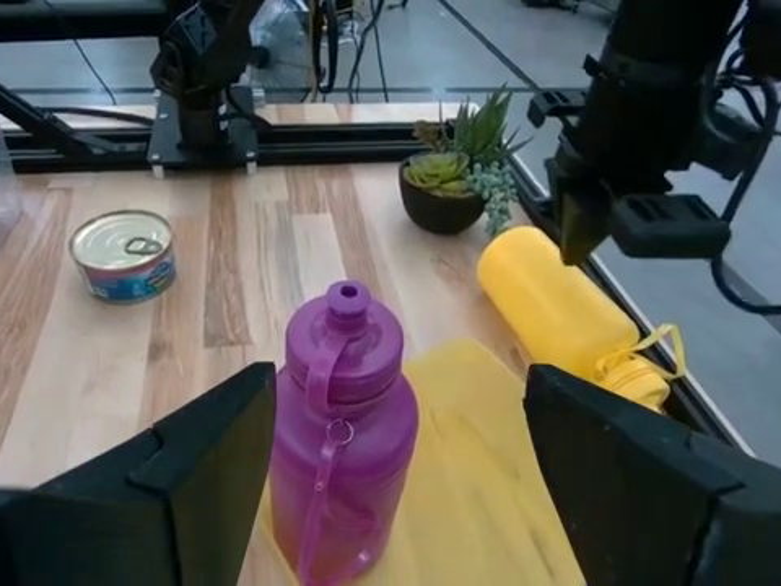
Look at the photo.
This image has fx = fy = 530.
After the wrist spins the camera half a turn around its viewing axis, where would the purple bottle at (x=345, y=409) be relative to the yellow bottle at (x=573, y=327): left or right?
Answer: right
With focus locked on the yellow bottle at (x=573, y=327), does the purple bottle at (x=345, y=409) sit behind the focus or in front of the focus?
Answer: in front of the focus
After a left-right mirror of this image, would the yellow bottle at (x=573, y=327) sit in the right or left half?
Answer: left
